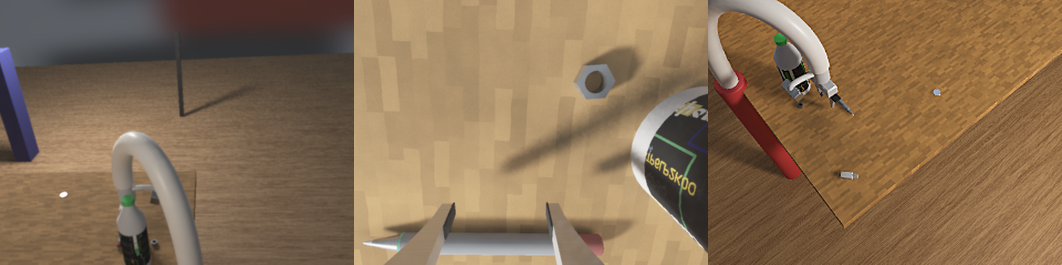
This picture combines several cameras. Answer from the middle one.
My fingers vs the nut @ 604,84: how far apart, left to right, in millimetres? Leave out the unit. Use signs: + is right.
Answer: 52
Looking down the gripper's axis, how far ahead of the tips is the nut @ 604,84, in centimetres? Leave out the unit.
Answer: 1.3
